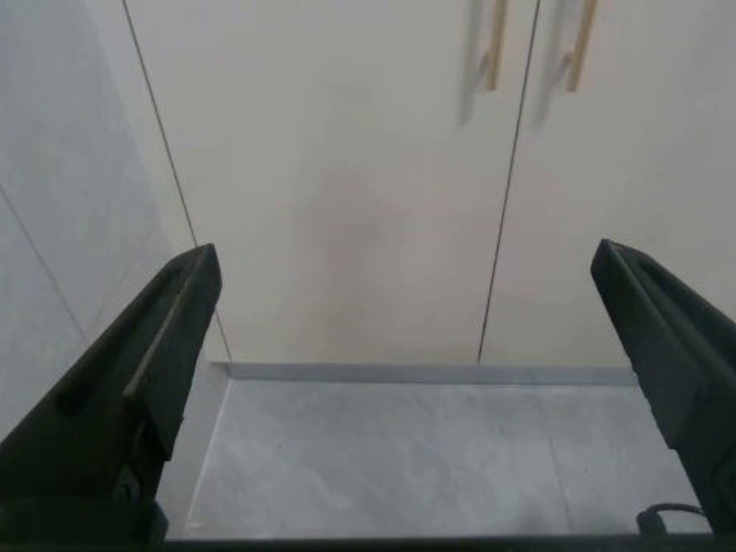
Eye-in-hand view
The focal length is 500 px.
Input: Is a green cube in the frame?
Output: No
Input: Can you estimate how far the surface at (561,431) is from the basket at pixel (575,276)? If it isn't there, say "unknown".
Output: unknown
Input: Answer this for the image: the surface at (384,381) closer to the camera than the surface at (105,49)?
Output: No
Input: Tell me the distance from the viewpoint to the surface at (132,169).
Output: About 55.3 centimetres
Input: Give the pixel coordinates of any cabinet doors. If it isn't there, say "unknown".
Output: (344,169)
